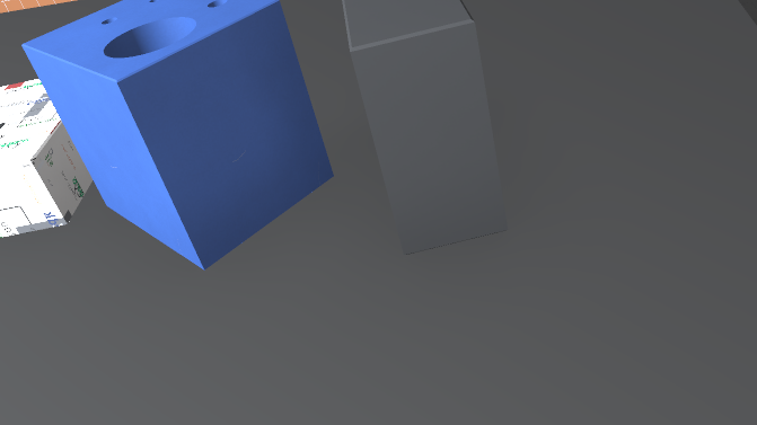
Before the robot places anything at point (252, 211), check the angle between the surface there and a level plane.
90°

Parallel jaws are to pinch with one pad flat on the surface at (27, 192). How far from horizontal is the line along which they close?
0°

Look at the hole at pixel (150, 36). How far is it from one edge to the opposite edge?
3.1 centimeters

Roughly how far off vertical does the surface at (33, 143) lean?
90°

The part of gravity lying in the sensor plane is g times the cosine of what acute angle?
36°

